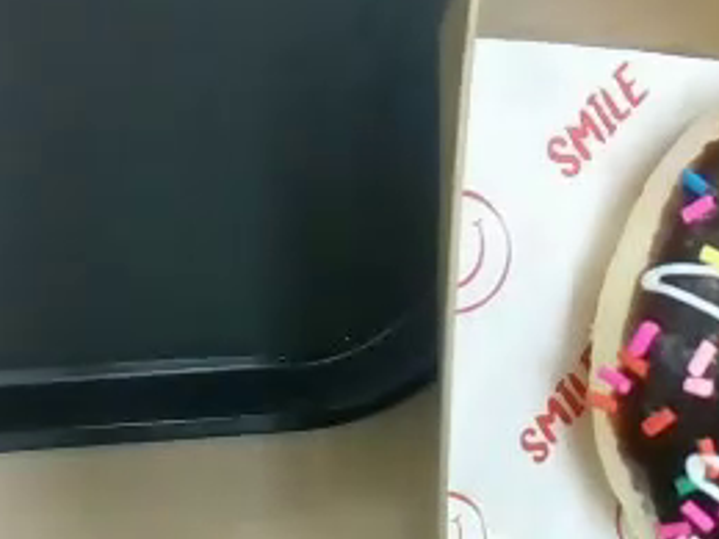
Please tell me the depth of the surface at (485, 158) as seen from the camera.
A. 296 millimeters
B. 138 millimeters
Answer: B
Please tell me the depth of the surface at (358, 355) as seen from the camera.
A. 410 millimeters
B. 248 millimeters
Answer: B
Please tell me the depth of the surface at (654, 322) as seen from the camera.
A. 52 millimeters
B. 34 millimeters
C. 78 millimeters
D. 117 millimeters
Answer: D
